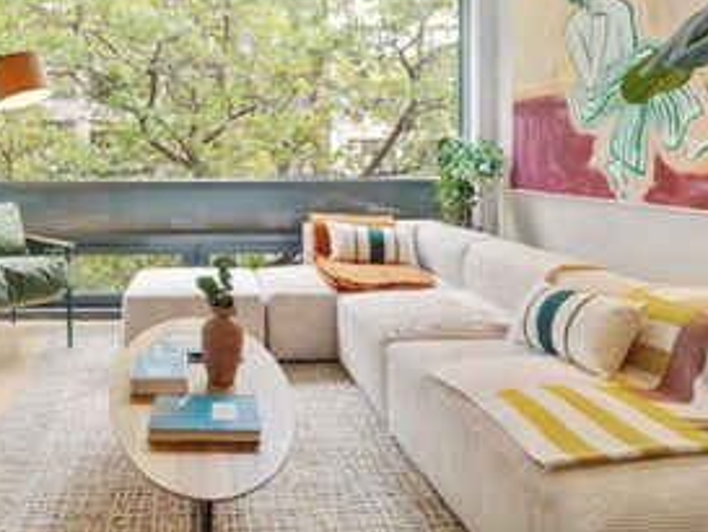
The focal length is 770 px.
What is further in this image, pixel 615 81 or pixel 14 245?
pixel 14 245

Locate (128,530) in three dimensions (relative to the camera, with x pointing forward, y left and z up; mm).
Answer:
(2299, 676, -773)

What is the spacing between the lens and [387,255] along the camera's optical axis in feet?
15.2

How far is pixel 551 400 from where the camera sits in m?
2.36

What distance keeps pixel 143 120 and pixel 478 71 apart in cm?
224

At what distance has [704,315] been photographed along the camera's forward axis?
8.30 ft

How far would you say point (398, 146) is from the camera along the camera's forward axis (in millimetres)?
5362

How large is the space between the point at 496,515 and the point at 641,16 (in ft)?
7.08

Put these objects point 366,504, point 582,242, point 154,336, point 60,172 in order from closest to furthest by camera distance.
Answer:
point 366,504 → point 154,336 → point 582,242 → point 60,172

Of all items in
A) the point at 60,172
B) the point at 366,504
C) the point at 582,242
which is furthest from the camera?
the point at 60,172

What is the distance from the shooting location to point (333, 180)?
17.1 ft

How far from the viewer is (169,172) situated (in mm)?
5020

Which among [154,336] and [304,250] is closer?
[154,336]

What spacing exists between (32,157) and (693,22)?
4612 mm

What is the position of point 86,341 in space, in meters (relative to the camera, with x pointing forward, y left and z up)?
(4.36, 1.57, -0.44)

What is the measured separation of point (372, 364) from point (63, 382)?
4.84ft

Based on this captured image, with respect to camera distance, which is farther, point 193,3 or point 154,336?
point 193,3

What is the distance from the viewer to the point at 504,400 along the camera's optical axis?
236cm

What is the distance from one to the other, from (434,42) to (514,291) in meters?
2.31

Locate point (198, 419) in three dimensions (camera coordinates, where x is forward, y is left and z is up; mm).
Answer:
(2120, 434, -411)

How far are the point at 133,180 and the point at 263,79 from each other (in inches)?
43.9

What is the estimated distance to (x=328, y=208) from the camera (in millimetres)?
5215

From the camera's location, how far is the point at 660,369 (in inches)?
103
